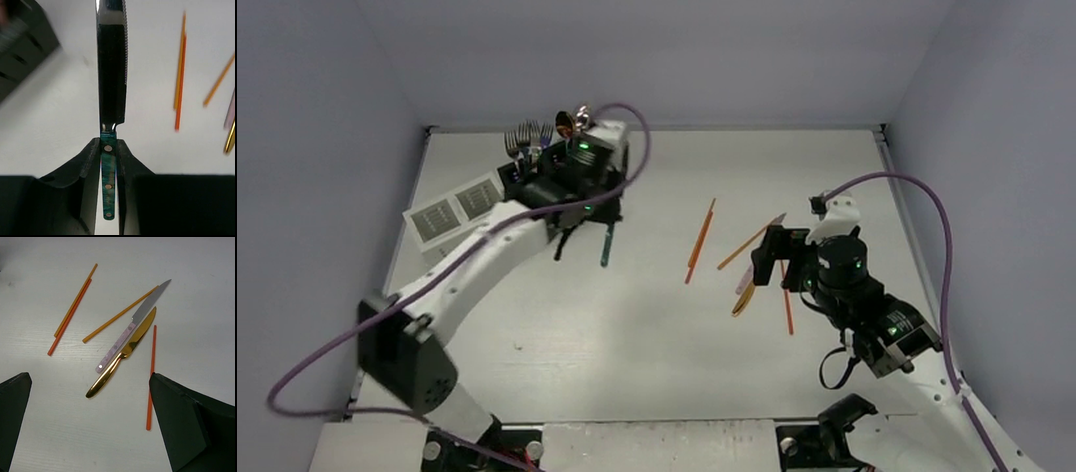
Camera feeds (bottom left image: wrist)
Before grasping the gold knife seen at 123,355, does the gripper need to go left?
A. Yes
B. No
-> B. No
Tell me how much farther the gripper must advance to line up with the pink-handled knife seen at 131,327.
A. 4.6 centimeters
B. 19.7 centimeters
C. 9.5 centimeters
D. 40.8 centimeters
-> B. 19.7 centimeters
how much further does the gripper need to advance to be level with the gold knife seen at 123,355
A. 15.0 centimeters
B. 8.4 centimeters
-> A. 15.0 centimeters
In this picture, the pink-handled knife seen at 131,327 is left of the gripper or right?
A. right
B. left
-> A. right
